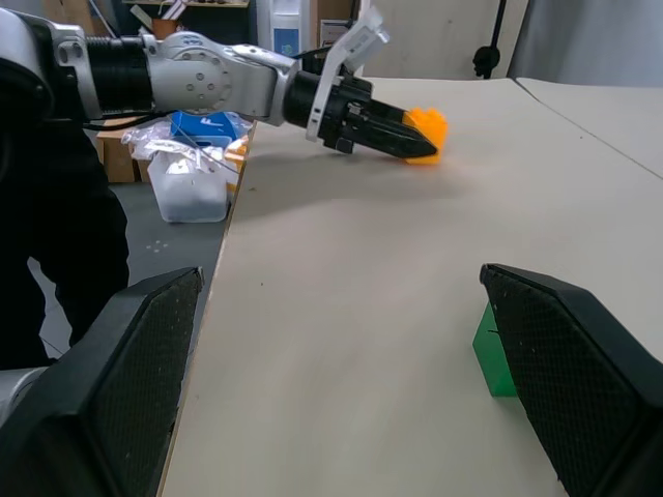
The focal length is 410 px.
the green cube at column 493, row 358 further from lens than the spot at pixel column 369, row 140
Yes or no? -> No.
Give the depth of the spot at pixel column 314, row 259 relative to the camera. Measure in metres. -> 0.269 m.
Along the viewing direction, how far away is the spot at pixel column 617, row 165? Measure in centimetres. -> 41.0 cm.
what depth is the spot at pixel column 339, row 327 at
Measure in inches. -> 8.7 in.
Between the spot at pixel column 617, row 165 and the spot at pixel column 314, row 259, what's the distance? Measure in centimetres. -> 34.6 cm.
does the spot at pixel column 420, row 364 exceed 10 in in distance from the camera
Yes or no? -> No.
